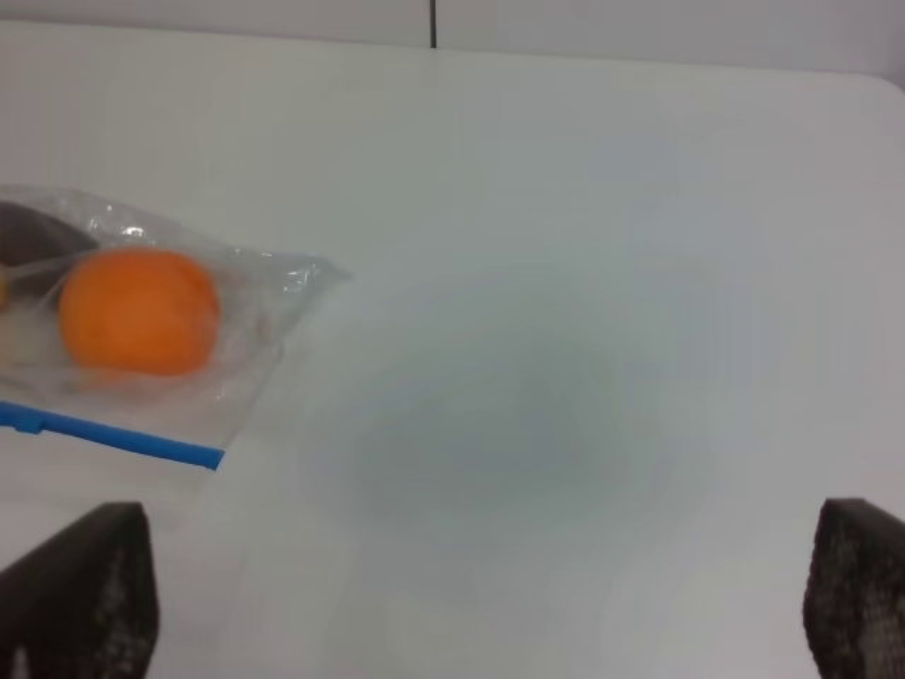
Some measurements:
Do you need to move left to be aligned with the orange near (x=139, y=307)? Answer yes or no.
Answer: yes
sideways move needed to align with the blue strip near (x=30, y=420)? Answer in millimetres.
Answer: I'd say 164mm left.
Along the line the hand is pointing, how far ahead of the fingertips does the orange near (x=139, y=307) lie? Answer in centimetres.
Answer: Estimated 31.4cm.
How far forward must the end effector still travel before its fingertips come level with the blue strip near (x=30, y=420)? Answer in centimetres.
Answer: The blue strip near (x=30, y=420): 21.1cm.
